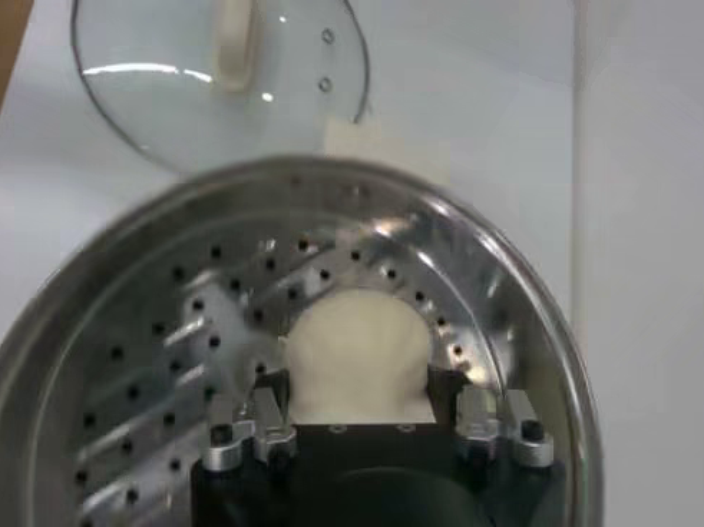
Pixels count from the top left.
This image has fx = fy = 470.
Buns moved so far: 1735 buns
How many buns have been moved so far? 1735 buns
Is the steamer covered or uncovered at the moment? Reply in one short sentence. It is uncovered.
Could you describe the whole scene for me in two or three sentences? A black gripper with silver-coloured joints is holding a pale, rounded item over a shiny metal pan with holes in its base. A clear lid with a cream handle lies on the white surface behind it.
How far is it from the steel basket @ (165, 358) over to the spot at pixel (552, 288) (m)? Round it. 0.43
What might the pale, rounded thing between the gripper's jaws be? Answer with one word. Bun
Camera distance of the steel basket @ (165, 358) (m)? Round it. 0.26
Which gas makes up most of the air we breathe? Nitrogen
